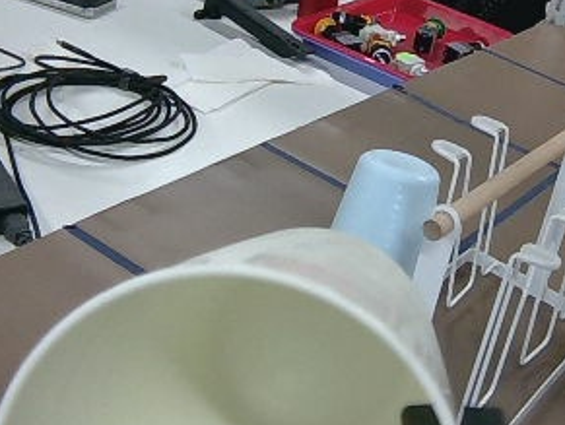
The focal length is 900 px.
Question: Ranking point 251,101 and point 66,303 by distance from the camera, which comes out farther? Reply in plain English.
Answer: Point 251,101 is the more distant one.

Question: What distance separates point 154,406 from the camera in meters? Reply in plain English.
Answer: Approximately 0.199 m.

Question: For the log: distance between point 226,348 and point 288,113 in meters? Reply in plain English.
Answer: Around 0.953 m, point to point.

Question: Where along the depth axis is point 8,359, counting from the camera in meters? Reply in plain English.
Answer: I'd estimate 0.632 m.

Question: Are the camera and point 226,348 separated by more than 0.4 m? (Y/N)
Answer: N

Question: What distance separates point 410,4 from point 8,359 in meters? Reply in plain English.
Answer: Best guess: 1.060 m.

